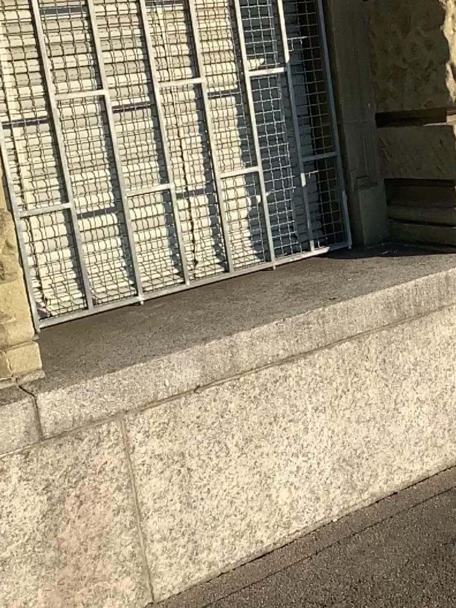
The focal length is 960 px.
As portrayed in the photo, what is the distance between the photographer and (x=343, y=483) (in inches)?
129

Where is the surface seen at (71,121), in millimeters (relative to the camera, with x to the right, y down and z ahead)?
(-557, -649, 3438)

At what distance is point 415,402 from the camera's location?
3.39 metres

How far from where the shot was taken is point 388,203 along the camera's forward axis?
3.86m

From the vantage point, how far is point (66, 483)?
2.74 meters

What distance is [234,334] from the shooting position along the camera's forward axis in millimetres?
2958

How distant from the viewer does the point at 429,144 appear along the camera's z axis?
3.70m

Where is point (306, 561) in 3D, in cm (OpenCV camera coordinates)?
(24, 79, 300)

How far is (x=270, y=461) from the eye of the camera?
10.2 feet

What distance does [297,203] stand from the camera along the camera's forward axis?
13.0 ft

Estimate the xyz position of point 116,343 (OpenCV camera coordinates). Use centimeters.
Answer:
(-34, 12, 299)

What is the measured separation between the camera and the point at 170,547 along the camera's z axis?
9.67 feet
